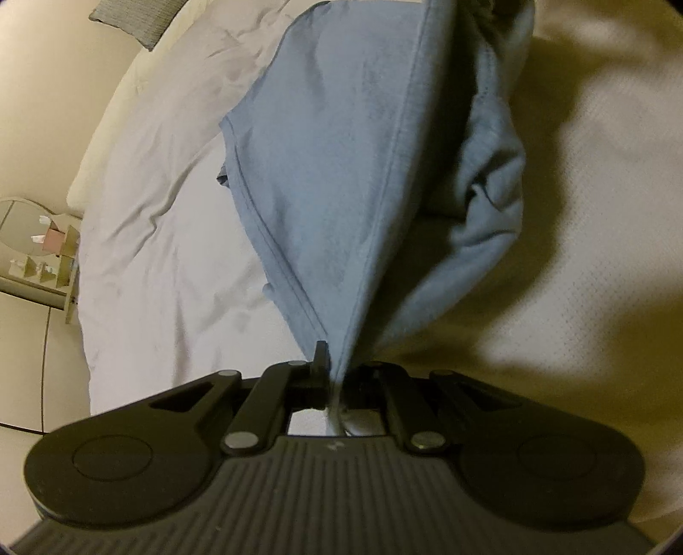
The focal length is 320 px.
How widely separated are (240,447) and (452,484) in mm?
44

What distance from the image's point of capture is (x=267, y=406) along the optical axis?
7.6cm

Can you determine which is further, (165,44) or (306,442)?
(165,44)

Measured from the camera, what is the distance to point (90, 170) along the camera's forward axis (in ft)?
3.364

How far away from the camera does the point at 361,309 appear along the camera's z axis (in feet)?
0.344

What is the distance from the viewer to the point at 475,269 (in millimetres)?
103

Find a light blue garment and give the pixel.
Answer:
[337, 170]

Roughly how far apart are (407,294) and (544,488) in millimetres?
78

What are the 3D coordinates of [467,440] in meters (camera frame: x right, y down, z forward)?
(0.028, 0.035, 0.060)

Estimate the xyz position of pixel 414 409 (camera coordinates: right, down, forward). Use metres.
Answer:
(0.019, 0.032, 0.075)

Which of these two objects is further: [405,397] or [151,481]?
[405,397]

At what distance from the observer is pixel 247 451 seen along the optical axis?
0.195 ft

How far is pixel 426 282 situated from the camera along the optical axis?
0.352 ft

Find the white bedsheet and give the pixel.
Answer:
[170, 255]

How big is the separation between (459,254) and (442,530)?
0.087m

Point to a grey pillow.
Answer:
(127, 21)

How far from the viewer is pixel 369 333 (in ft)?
0.365

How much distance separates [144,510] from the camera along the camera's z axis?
1.46 inches

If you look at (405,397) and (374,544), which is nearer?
(374,544)

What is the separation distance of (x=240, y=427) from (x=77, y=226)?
5.720ft
